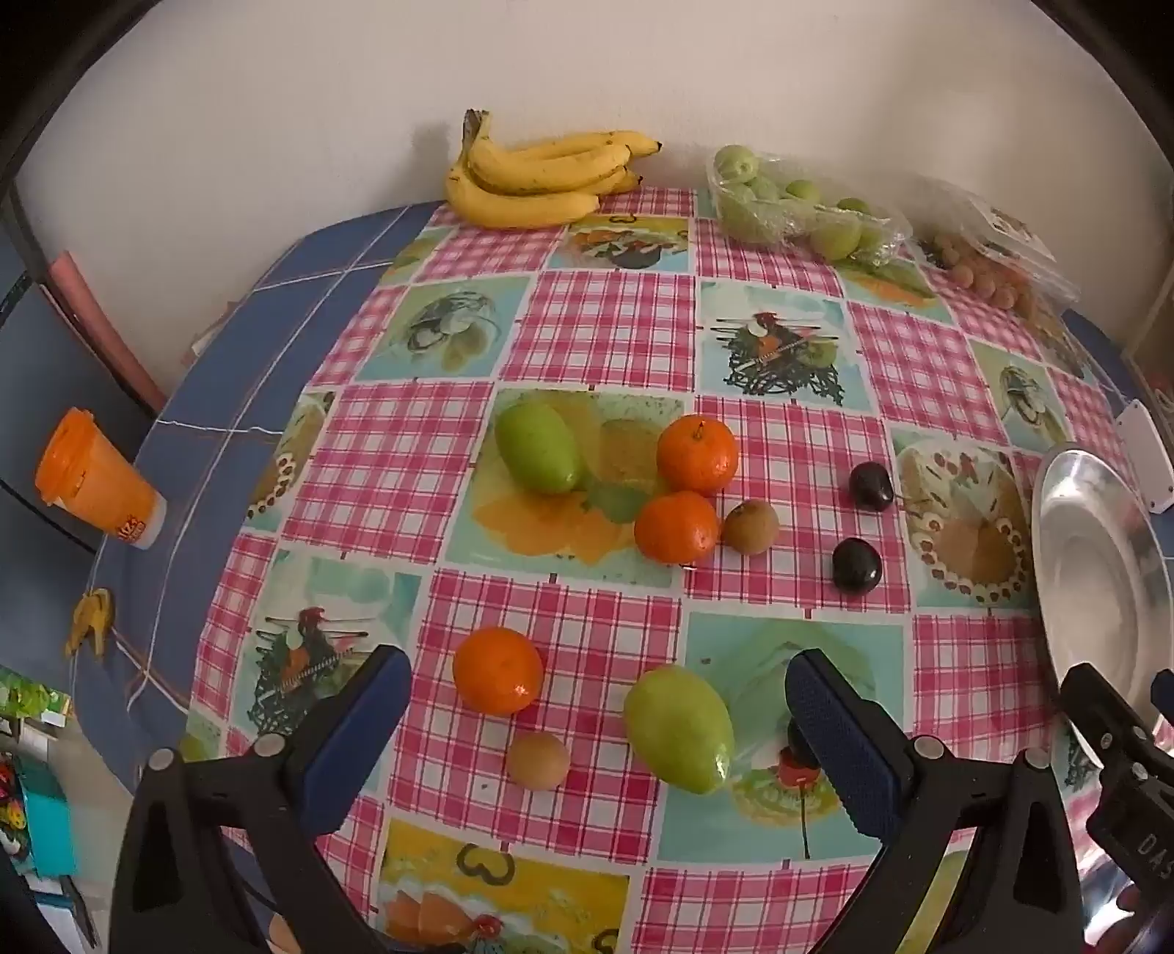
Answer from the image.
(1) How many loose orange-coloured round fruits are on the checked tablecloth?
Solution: There are three orange-coloured round fruits on the tablecloth.
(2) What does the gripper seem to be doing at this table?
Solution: Picking up or sorting fruit
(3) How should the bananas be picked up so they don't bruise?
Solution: Gently, by the joined stem
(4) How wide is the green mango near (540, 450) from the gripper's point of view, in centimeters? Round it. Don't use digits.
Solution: four centimetres
